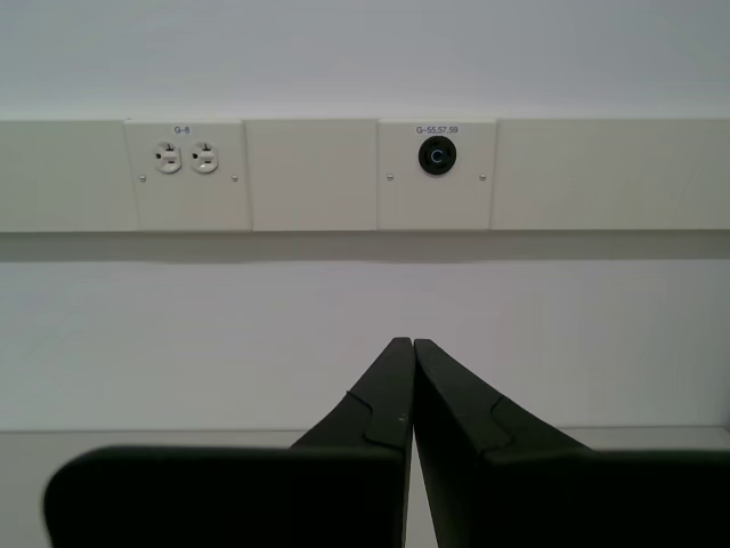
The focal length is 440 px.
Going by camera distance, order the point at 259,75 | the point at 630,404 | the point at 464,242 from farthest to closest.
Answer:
the point at 630,404, the point at 464,242, the point at 259,75

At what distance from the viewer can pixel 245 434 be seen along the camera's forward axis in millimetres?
607

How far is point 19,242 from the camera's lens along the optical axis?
502mm

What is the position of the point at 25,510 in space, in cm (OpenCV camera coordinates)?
(-38.1, 25.3, 48.3)

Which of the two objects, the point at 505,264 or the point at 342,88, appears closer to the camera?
the point at 342,88

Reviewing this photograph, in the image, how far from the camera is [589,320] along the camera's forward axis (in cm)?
55.1

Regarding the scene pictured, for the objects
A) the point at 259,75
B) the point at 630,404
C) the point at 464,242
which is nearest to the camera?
the point at 259,75

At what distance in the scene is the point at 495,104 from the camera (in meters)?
0.451

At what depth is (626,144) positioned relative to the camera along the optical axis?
447mm

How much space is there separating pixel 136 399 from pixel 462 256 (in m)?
0.467

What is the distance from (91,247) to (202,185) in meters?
0.172

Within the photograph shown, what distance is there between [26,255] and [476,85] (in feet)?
1.767

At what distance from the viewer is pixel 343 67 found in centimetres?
43.9

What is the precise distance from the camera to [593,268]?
1.725ft

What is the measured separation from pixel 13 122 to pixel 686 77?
0.674m

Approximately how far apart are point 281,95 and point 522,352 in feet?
1.368

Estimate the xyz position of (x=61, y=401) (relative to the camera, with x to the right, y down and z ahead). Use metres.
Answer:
(-0.418, 0.163, 0.586)

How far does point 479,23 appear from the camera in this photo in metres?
0.428

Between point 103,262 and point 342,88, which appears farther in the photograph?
point 103,262

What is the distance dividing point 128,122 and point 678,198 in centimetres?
57.2

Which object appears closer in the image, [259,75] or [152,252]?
[259,75]

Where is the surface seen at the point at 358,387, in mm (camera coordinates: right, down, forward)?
(-3, 19, 77)

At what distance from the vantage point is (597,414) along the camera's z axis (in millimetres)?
603
